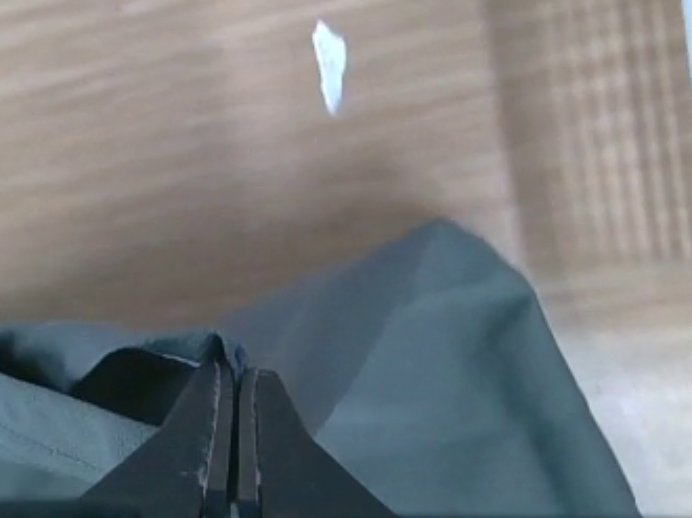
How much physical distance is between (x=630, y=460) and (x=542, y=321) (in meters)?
0.06

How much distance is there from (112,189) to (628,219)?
0.17 meters

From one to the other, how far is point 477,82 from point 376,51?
0.04 metres

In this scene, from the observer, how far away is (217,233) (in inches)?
11.23

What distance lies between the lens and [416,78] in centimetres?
27.8

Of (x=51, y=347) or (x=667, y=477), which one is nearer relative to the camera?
(x=51, y=347)

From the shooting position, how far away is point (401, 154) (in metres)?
0.28

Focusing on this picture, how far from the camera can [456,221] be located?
28.1 cm

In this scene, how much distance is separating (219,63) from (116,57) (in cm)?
3.7

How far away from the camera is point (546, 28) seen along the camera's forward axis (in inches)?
10.83

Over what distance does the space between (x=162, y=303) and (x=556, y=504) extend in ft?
0.49

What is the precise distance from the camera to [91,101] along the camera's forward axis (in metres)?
0.28

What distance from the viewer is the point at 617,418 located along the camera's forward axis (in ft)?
0.93

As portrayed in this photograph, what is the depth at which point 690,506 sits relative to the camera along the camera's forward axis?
28.6cm

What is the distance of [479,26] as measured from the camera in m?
0.28

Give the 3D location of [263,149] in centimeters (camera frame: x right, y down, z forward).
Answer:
(-2.9, -3.7, 28.2)

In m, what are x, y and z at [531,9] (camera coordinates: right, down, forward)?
(0.059, -0.080, 0.275)

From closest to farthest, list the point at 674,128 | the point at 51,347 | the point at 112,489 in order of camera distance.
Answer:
the point at 112,489
the point at 51,347
the point at 674,128

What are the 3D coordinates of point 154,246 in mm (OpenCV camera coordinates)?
(-68, -5, 286)

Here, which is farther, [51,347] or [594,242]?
[594,242]

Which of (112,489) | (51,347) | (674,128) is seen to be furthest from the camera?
(674,128)

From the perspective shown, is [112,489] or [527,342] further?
[527,342]

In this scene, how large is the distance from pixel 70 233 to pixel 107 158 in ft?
0.10
